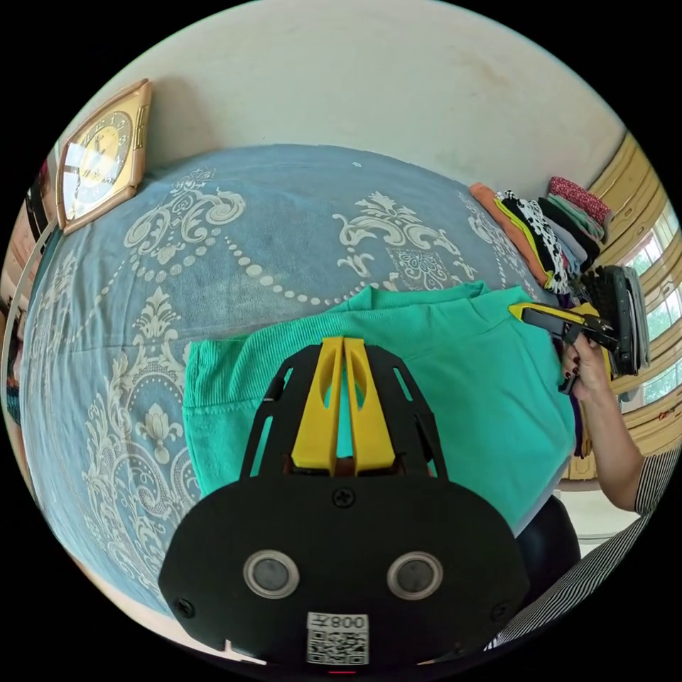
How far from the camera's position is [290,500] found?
0.04 metres

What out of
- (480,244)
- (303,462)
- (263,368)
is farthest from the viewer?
(480,244)

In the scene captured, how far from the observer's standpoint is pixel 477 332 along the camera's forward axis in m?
0.27

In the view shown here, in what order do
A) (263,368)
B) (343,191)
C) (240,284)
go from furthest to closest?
(343,191)
(240,284)
(263,368)

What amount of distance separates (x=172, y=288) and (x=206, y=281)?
0.05 m

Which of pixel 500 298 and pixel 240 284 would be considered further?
pixel 500 298

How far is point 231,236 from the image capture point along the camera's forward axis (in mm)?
249

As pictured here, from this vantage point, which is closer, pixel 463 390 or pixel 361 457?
pixel 361 457

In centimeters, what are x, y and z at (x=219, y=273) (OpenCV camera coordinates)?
(-16.6, -9.7, 22.7)

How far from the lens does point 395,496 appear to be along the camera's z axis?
4.6cm

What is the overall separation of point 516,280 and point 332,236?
0.50 m

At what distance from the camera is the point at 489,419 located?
228 mm

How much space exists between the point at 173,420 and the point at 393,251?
1.268 feet

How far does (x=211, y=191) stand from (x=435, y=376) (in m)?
0.52

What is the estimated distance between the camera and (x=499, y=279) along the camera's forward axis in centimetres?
37.4

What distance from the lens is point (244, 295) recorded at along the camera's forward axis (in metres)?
0.23

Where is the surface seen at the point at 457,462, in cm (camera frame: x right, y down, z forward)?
(14.4, 14.8, 20.2)

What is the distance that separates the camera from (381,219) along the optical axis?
0.33m

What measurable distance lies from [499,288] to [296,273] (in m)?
0.43

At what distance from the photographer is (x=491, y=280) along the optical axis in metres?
0.36

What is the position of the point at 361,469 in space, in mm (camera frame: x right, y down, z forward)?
(6, 42, 60)

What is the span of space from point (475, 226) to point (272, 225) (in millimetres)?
546

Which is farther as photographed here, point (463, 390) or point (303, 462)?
point (463, 390)
